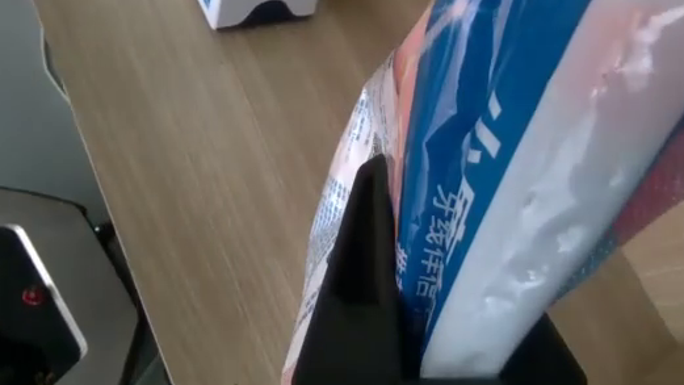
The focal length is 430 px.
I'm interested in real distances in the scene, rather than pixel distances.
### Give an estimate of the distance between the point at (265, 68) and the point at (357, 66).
108 mm

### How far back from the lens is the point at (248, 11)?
431 mm

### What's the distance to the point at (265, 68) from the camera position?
455 mm

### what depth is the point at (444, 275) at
63 mm

